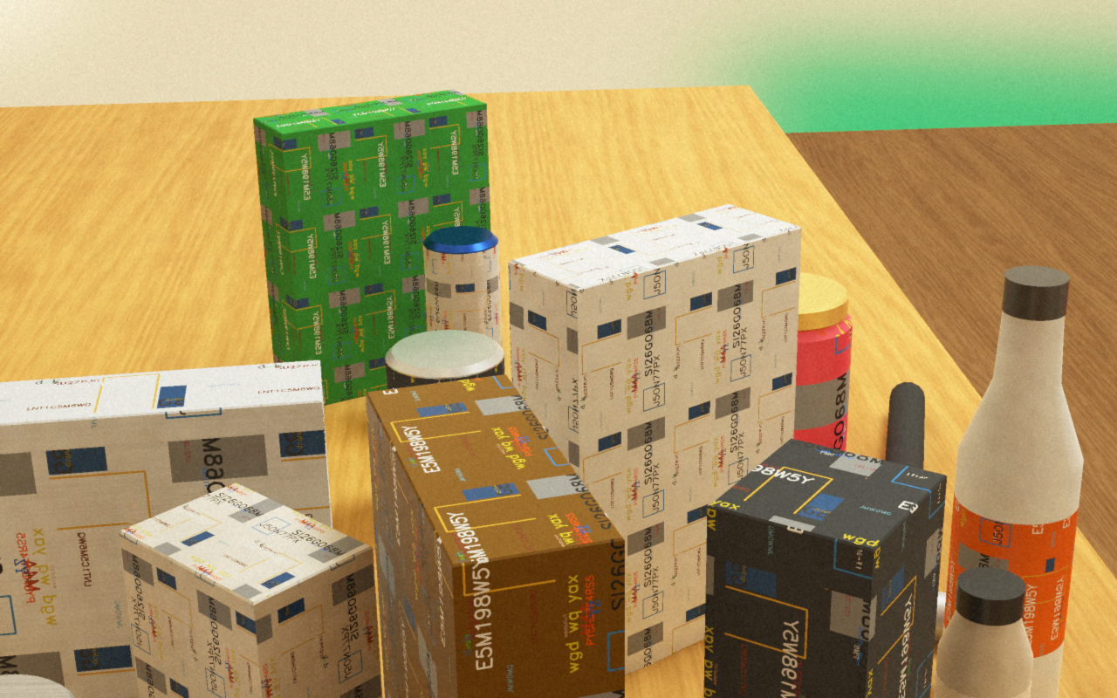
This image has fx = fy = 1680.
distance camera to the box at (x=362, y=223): 121 centimeters
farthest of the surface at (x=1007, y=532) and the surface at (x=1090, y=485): The surface at (x=1090, y=485)
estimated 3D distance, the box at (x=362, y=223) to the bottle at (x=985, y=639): 61 centimeters
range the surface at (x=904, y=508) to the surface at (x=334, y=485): 56 centimeters
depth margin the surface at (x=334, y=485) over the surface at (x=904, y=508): 48 centimeters
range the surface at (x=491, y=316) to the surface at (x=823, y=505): 57 centimeters
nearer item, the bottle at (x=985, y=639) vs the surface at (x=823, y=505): The surface at (x=823, y=505)
